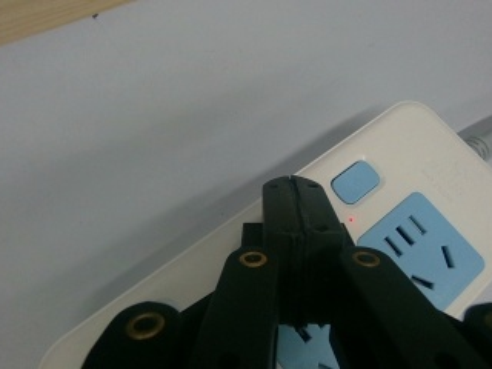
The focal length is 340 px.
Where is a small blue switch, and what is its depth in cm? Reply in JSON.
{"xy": [355, 182], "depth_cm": 12.1}
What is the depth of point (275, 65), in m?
0.175
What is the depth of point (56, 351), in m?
0.094
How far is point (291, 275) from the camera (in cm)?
8.0
